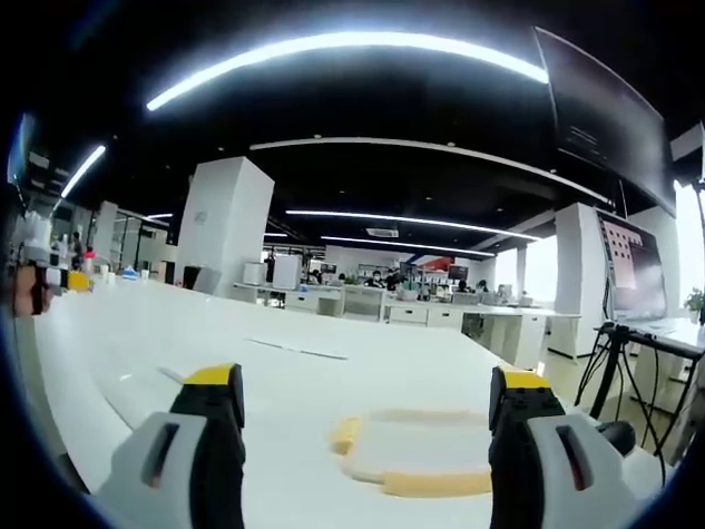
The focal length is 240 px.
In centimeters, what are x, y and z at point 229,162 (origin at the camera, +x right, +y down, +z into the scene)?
(-192.0, -158.8, 304.2)

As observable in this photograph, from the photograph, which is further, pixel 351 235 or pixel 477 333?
pixel 351 235

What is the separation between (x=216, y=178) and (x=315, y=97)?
6.696 feet

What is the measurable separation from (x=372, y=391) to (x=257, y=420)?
0.686 feet

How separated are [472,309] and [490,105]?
95.07 inches

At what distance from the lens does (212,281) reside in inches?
72.24

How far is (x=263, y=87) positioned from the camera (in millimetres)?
1830

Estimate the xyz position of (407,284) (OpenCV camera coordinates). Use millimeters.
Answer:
(1194, 439, 5042)

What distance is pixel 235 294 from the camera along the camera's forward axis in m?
3.063

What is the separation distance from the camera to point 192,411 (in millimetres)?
57

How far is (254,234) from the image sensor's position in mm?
3594

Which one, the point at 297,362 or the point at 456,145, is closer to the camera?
the point at 297,362

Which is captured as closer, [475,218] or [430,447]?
[430,447]

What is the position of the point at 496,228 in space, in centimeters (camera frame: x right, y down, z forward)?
(334.5, -85.4, 471.7)

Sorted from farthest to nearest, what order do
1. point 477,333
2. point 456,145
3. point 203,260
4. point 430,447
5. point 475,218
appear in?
point 475,218 > point 477,333 > point 203,260 > point 456,145 > point 430,447

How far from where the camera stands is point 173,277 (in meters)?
3.171

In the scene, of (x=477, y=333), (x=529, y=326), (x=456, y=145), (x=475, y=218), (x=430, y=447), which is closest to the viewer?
(x=430, y=447)

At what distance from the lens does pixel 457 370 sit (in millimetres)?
483

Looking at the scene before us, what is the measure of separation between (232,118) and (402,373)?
3239 mm

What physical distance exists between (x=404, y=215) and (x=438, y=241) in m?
0.951

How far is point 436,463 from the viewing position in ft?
0.559

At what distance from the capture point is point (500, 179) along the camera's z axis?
9.671 feet

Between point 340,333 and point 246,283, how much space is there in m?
2.422
